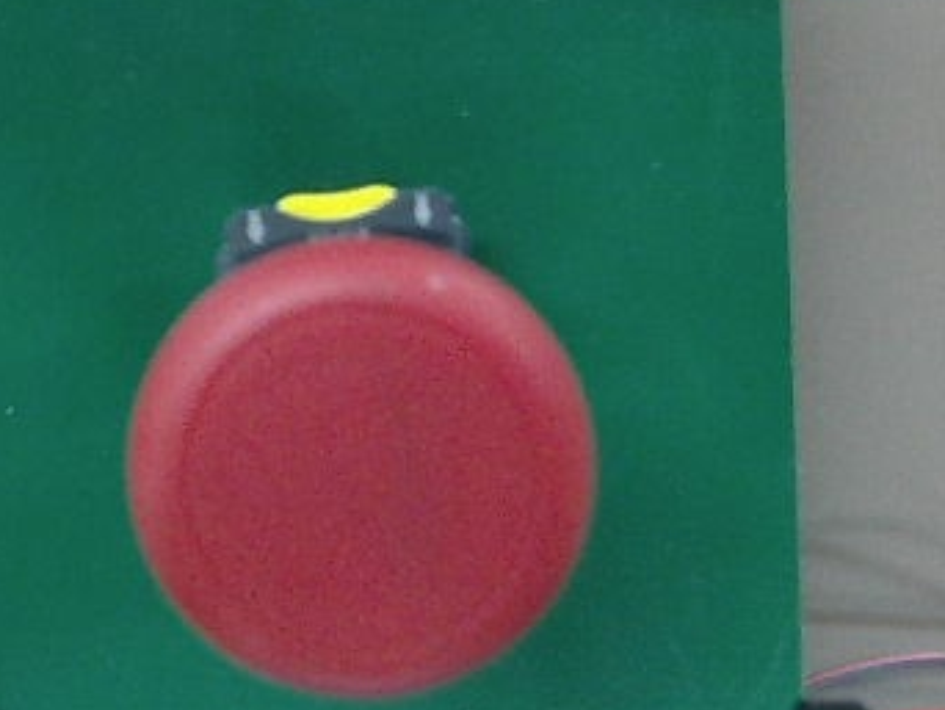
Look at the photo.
**Question:** In this image, is the red cap @ (366, 479) narrower than 20 mm? (yes/no)
**Answer:** no

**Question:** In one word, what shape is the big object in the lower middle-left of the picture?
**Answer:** Circle

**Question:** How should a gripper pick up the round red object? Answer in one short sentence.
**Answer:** Grip it gently by opposite sides of its rounded rim.

**Question:** Report the depth value at the red cap @ (366, 479). I need it in millimetres.
**Answer:** Close to 142 mm.

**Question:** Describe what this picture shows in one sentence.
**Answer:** A round red object sits on a green surface, partly covering a dark piece with a bright yellow patch, with a grey area along the right side.

